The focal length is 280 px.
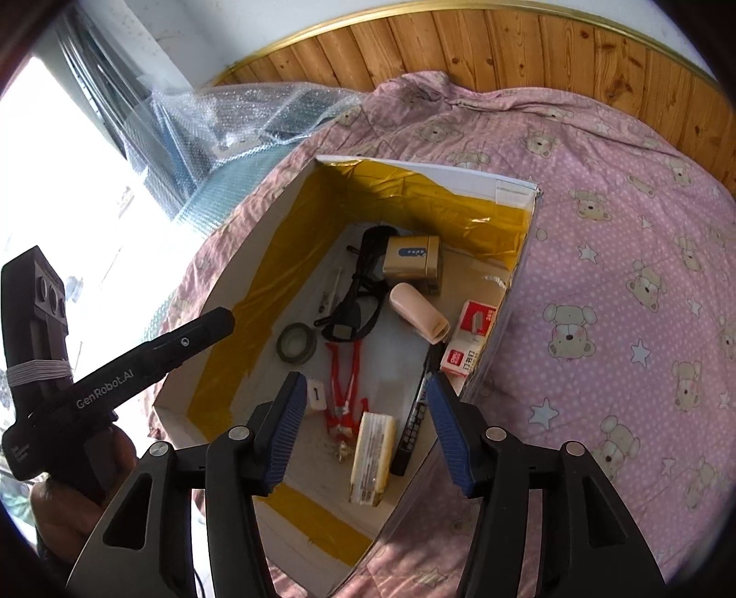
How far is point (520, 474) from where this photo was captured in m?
0.06

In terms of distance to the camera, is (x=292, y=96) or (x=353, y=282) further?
(x=292, y=96)

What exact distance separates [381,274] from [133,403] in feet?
1.75

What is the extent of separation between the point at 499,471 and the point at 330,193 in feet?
1.02

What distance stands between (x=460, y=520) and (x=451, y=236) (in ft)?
0.91

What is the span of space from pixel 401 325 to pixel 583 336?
19.0 cm

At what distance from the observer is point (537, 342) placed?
23.3 cm

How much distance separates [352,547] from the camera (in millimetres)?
165

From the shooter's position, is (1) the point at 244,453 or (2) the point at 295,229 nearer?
(1) the point at 244,453

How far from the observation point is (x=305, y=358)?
302 mm

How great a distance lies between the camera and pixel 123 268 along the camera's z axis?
0.71m

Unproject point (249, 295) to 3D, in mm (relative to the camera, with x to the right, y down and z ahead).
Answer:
(-116, -10, 271)

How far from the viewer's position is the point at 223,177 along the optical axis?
25.63 inches

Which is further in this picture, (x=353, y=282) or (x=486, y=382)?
(x=353, y=282)

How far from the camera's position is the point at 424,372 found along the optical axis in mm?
253

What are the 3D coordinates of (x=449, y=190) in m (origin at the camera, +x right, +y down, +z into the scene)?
(0.073, -0.098, 0.221)

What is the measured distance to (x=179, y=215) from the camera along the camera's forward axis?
66.1 cm

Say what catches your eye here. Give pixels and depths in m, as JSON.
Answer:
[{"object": "box", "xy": [515, 186], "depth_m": 0.175}]
